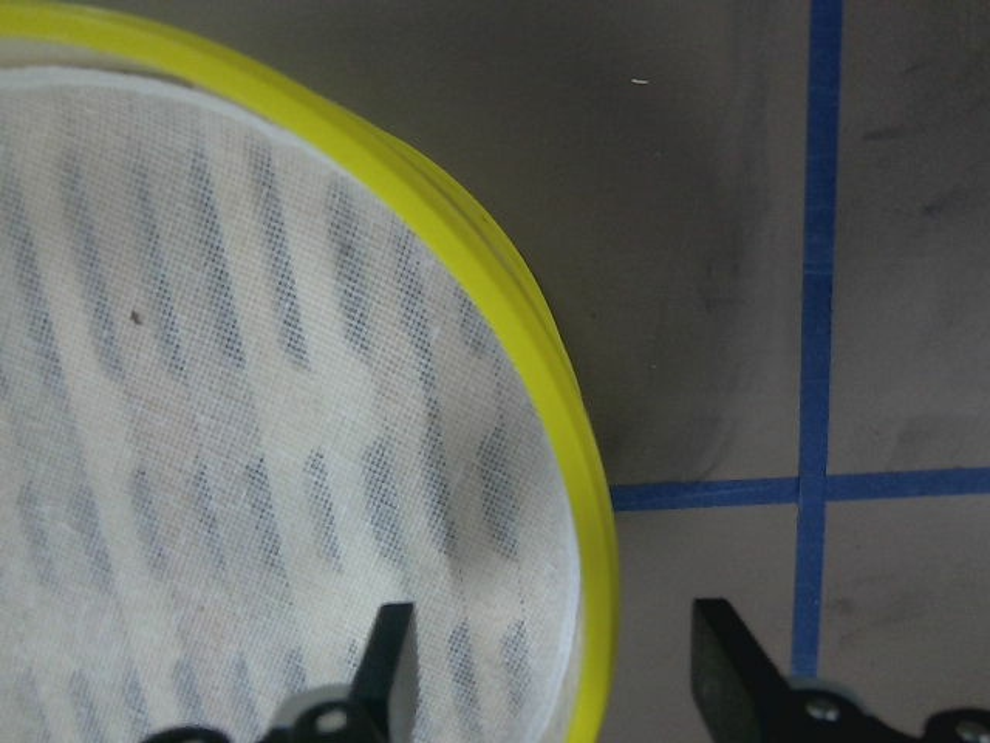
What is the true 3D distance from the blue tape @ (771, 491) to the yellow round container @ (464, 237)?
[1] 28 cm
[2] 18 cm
[2]
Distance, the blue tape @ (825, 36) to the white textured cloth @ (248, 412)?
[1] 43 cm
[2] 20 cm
[2]
